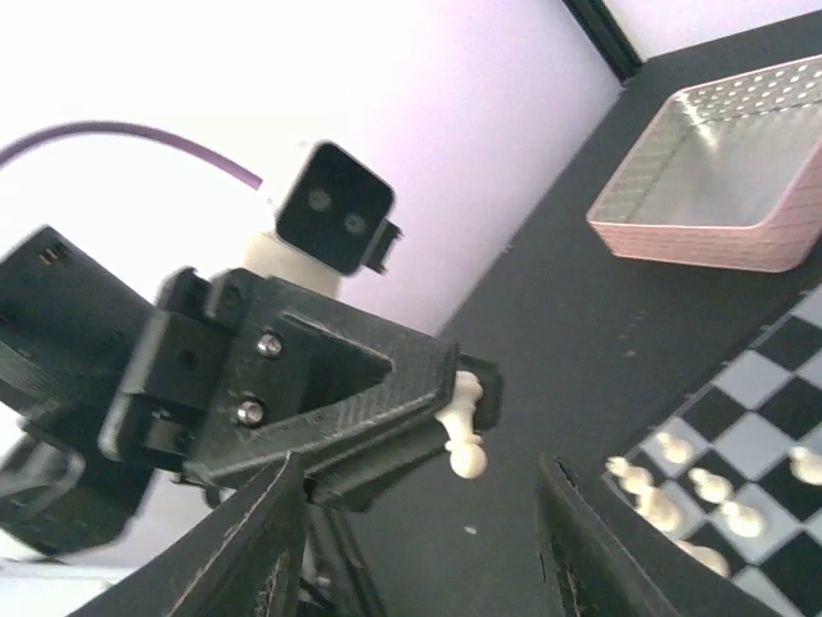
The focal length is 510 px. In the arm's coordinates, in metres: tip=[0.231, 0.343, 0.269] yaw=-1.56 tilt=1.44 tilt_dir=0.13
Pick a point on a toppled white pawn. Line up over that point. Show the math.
Toppled white pawn: at (714, 489)
Where the gripper would land: below the image
Error right in the image ≈ 0.005 m
Error up in the image ≈ 0.114 m
Image right, in the arm's axes = (cos(yaw), sin(yaw)) = (cos(-1.56), sin(-1.56)) = (0.011, -1.000)
Image up, in the arm's axes = (-sin(yaw), cos(yaw)) = (1.000, 0.011)
Move = error right × image right + error up × image up = 0.005 × (0.011, -1.000) + 0.114 × (1.000, 0.011) = (0.114, -0.004) m
Goal = tip + move = (0.231, 0.343) + (0.114, -0.004) = (0.345, 0.339) m
Distance to move = √(0.114² + (-0.004)²) = 0.114 m
Lined up already (within 0.02 m)? 0.114 ≥ 0.02, so no
